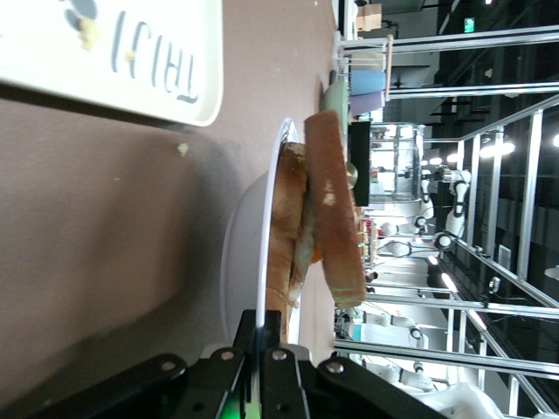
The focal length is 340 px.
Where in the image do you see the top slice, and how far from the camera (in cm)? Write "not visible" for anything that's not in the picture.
x=336, y=209, 16.3 cm
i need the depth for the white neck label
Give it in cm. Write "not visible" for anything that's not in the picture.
not visible
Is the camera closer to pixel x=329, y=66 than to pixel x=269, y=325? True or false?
false
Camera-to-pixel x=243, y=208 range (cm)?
The depth is 19.0 cm.
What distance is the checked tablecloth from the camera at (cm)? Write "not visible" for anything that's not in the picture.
not visible
